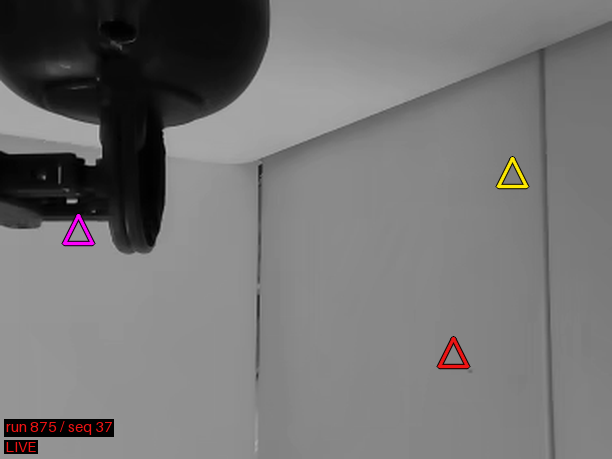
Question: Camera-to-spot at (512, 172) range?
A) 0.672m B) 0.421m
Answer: A

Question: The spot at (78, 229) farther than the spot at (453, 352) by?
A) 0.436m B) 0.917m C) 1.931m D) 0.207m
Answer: D

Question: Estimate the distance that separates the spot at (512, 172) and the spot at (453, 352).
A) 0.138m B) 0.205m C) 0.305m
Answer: A

